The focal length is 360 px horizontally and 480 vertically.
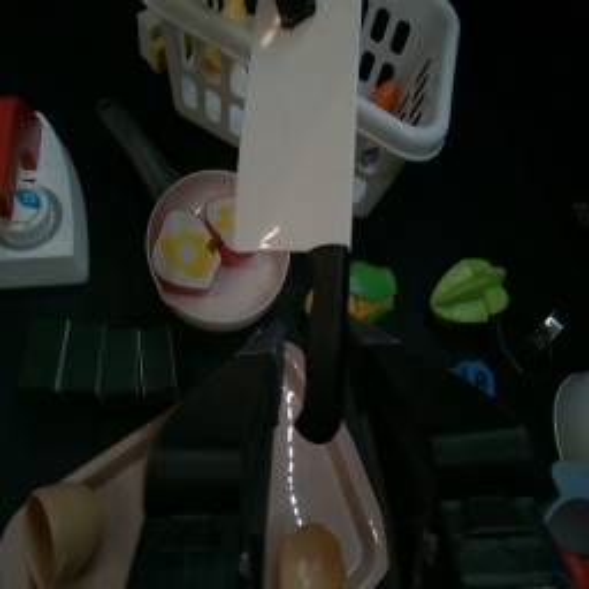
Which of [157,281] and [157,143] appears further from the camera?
[157,143]

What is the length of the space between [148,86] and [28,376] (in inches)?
10.40

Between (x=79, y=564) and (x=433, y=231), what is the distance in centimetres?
38.0

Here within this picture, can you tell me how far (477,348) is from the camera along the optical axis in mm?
346

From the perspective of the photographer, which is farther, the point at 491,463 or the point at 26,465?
the point at 26,465

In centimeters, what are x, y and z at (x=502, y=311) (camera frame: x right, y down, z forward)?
(19.8, 1.4, 34.5)

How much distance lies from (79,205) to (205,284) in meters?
0.12

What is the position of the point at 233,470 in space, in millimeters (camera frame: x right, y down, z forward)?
(-12, 26, 71)

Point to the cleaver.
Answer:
[300,139]

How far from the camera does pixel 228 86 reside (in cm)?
33.0

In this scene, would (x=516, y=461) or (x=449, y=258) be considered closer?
(x=516, y=461)

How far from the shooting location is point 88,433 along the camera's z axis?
0.25m

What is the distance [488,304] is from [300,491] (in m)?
0.21

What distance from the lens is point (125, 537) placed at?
23.5 cm

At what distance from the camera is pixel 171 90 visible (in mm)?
393

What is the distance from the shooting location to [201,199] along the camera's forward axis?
12.72 inches

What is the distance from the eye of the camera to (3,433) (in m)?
0.24

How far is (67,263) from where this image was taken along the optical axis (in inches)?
10.77
